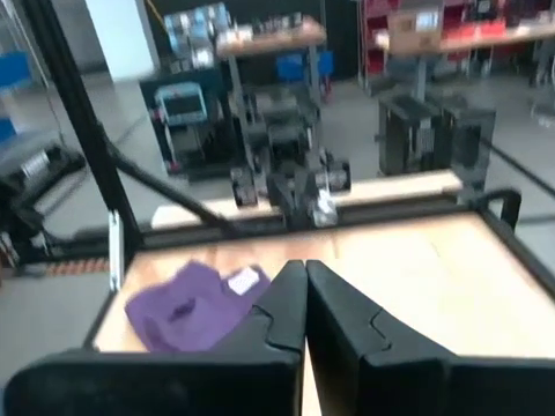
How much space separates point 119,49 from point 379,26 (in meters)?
2.602

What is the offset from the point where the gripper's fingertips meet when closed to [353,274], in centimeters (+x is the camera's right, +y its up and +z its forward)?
(12.2, -9.7, 54.5)

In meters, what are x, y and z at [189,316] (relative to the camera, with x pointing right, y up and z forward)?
(-0.142, -0.174, 0.601)

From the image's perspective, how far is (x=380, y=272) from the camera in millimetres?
651

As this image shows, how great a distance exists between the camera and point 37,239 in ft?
2.658

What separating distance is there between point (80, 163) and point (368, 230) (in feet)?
2.374

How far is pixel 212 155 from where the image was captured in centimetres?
264.1

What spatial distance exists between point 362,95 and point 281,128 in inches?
138.66

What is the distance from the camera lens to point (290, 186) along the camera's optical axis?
21.70 inches

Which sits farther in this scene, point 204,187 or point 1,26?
point 1,26

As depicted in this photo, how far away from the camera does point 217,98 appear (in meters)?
2.406

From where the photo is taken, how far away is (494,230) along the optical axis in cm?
69.3

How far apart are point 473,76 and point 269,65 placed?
2.277 meters

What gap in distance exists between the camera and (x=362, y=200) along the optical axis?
81.9 cm

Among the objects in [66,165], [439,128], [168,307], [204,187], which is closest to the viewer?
[168,307]

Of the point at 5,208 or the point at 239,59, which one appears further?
the point at 239,59

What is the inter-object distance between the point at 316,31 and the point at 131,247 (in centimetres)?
197.0

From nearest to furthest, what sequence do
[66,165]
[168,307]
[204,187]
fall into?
[168,307], [66,165], [204,187]

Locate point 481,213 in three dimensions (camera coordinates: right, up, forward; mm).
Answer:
(400, -10, 739)

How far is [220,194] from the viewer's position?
7.969 ft

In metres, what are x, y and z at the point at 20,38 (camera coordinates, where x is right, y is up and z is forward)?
(-2.563, 1.687, 3.671)

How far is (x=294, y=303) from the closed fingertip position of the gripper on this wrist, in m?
0.033

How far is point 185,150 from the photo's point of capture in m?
2.611

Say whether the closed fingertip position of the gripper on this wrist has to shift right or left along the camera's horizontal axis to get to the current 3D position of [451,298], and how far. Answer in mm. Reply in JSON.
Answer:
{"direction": "right", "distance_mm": 258}

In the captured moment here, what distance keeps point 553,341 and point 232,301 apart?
1.515 ft

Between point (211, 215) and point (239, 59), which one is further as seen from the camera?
point (239, 59)

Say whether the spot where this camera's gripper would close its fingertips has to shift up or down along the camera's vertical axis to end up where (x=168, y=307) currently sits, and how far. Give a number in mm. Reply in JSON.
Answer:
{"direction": "down", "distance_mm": 153}
